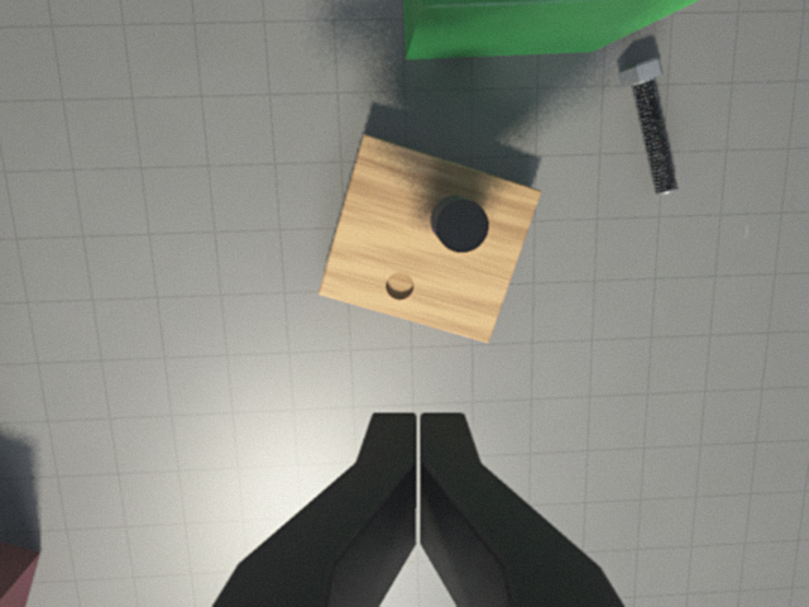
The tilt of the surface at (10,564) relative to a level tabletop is 90 deg.
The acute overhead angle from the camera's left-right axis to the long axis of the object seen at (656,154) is 72 deg.
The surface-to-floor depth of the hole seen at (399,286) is 0.4 centimetres.
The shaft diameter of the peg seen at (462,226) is 1.6 centimetres.
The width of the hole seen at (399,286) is 1.0 centimetres.
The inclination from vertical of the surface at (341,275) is 90 deg.
